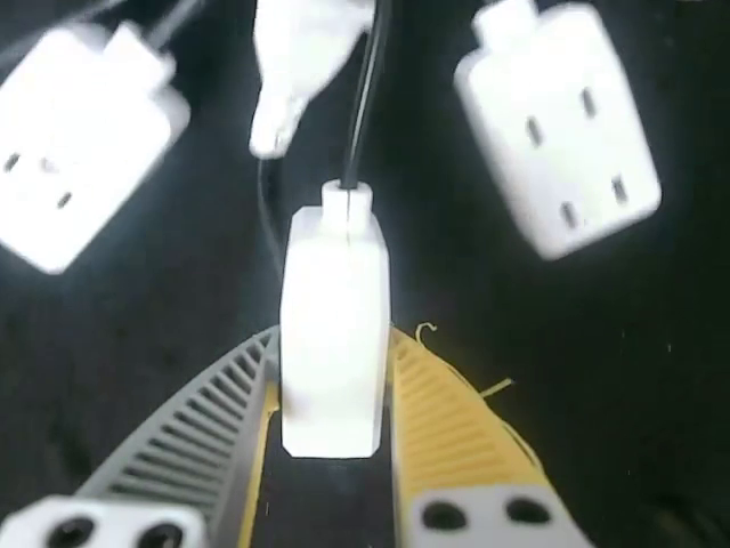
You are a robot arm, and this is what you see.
The physical length of the white corded block at <335, 299> comes to roughly 65 millimeters.
Width-wise, the white corded block at <335, 299> comes in at 24 millimeters.
In this image, the depth of the white corded block at <335, 299> is roughly 111 millimeters.
